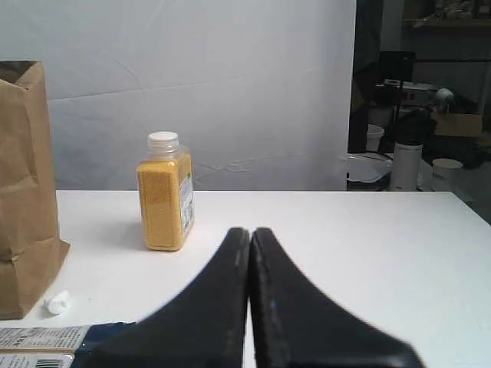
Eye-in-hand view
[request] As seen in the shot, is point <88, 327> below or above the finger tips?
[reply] Point <88, 327> appears below the finger tips in the shot.
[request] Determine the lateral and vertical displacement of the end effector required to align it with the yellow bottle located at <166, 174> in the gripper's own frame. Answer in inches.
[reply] The sideways and vertical offset from the gripper's axis to the yellow bottle located at <166, 174> is 3.9 inches to the left and 4.1 inches down.
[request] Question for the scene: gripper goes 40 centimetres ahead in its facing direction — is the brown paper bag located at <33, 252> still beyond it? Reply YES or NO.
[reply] NO
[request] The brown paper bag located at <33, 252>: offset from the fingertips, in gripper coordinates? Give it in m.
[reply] The TCP reaches the brown paper bag located at <33, 252> after a tool-frame translation of 0.234 metres to the left, 0.163 metres down and 0.268 metres forward.
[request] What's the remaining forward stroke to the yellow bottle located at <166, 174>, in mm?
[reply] The approach-axis offset between the TCP and the yellow bottle located at <166, 174> is 354 millimetres.
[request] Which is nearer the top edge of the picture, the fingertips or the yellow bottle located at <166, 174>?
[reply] The yellow bottle located at <166, 174> is nearer the top of the picture than the fingertips.
